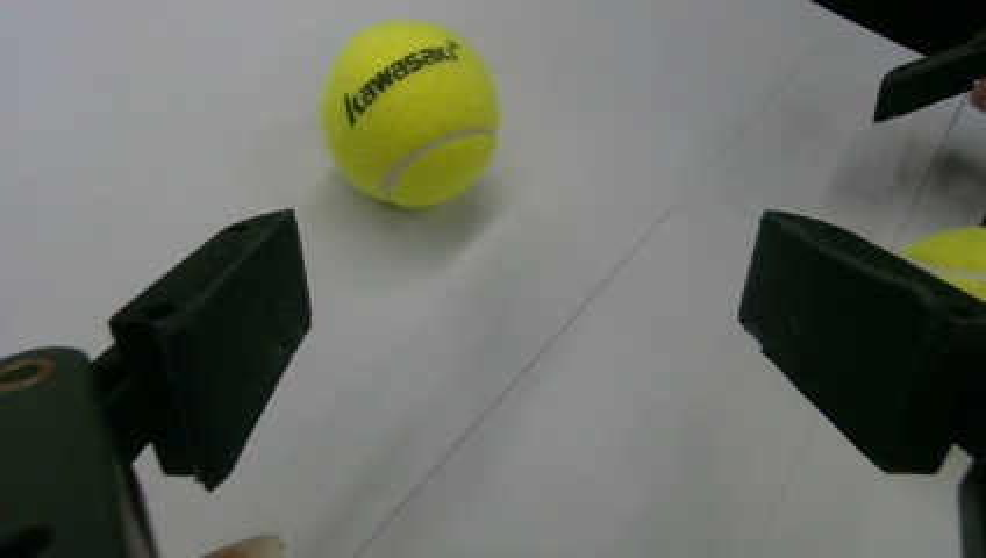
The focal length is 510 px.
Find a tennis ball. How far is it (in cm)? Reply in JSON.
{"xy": [408, 96], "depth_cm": 16.0}
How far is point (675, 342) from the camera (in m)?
0.196
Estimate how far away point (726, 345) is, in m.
0.200
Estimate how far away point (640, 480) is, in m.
0.166
